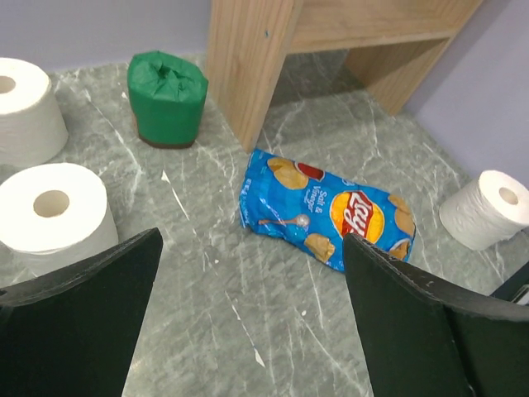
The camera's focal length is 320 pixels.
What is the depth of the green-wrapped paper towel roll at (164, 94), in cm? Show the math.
True size ≈ 14.5 cm
Endpoints: (156, 146), (171, 55)
Apparent size = √((171 − 156)² + (146 − 55)²) = 92 px
Distance from the camera = focal length × true size ÷ apparent size = 320 × 14.5 ÷ 92 = 50.4 cm
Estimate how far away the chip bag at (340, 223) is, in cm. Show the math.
True size ≈ 27.5 cm
Endpoints: (242, 190), (411, 248)
Apparent size = √((411 − 242)² + (248 − 190)²) = 179 px
Distance from the camera = focal length × true size ÷ apparent size = 320 × 27.5 ÷ 179 = 49.2 cm
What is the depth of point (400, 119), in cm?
75.5
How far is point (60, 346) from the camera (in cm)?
7.7
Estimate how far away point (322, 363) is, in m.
0.42
